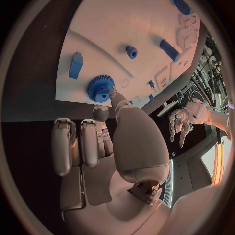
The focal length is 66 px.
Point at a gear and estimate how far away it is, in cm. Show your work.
Pixel: (100, 88)
Endpoints: (93, 101), (106, 75)
Span in the image = √((106 - 93)² + (101 - 75)²) = 29 px
Physical span ≈ 5.2 cm
Depth = focal length × physical span / span in the image = 66 × 5.2 / 29 = 11.8 cm
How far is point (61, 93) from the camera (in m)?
0.098
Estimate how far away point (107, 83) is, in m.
0.119
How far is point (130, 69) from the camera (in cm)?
11.2
